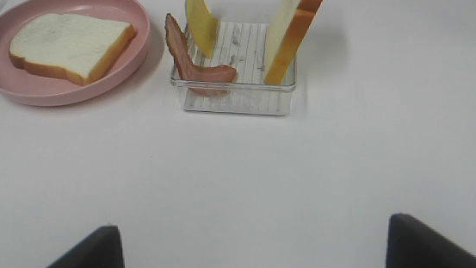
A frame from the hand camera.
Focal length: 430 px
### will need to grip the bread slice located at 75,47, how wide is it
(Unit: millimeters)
129

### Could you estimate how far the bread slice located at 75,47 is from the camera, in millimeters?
516

